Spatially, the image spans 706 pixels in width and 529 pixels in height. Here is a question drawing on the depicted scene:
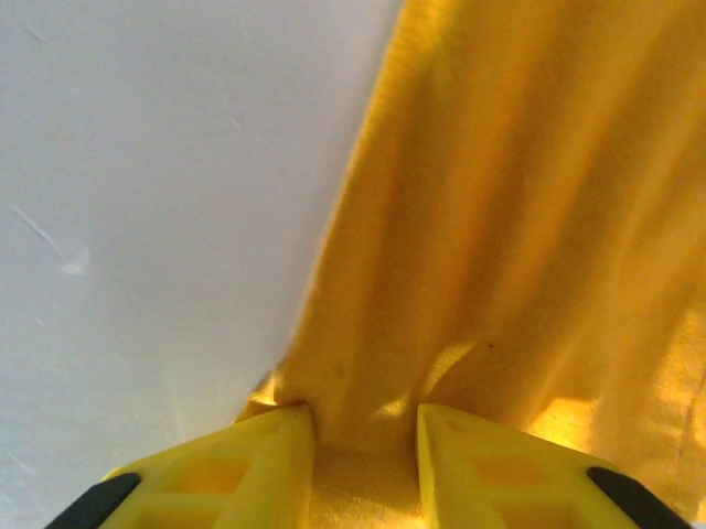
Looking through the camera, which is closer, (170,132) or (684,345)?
(170,132)

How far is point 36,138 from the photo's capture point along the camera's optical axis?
0.061m

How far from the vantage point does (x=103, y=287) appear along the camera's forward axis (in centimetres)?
7.1

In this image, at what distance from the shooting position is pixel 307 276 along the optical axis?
0.260 feet

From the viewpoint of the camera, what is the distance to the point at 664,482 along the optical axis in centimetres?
9.9

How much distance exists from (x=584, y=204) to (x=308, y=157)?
0.166 ft

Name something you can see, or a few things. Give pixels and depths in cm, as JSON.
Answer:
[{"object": "t-shirt", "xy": [519, 220], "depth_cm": 7.8}]

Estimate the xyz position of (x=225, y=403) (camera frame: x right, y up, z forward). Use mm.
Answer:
(-26, -28, 86)

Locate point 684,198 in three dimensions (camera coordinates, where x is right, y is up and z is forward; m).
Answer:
(0.064, 0.013, 0.082)

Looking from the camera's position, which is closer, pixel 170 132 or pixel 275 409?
pixel 170 132

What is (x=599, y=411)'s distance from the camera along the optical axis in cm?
9.3

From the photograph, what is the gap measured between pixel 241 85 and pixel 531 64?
0.155ft

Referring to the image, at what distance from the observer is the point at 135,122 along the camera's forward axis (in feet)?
0.207

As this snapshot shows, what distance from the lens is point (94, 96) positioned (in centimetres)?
6.0

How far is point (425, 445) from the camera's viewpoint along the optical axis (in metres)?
0.080

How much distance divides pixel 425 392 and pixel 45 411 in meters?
0.070
